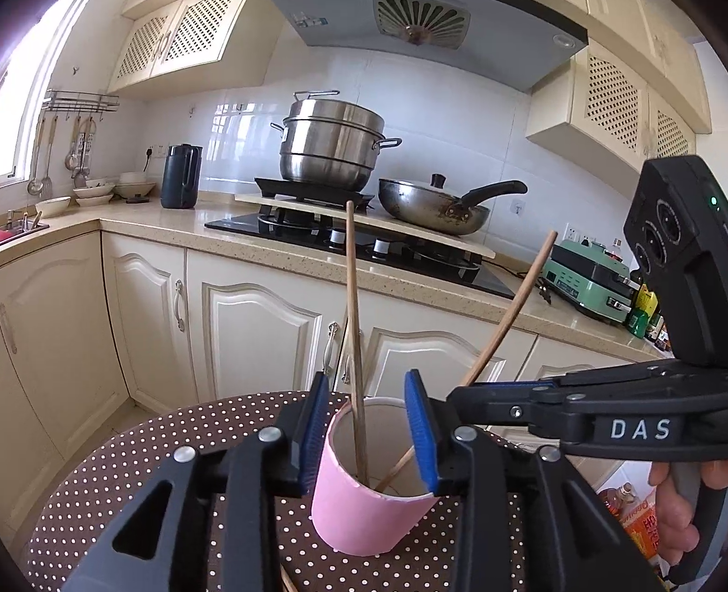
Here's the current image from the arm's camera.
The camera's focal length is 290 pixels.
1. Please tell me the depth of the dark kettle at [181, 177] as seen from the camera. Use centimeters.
approximately 72.2 cm
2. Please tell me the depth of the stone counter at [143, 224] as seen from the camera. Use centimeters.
approximately 52.8 cm
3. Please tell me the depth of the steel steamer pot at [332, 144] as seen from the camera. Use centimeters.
approximately 61.9 cm
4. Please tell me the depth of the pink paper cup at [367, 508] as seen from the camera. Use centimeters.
approximately 11.2 cm
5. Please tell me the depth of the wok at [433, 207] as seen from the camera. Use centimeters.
approximately 60.1 cm
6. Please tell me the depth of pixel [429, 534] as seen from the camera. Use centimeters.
approximately 16.5 cm
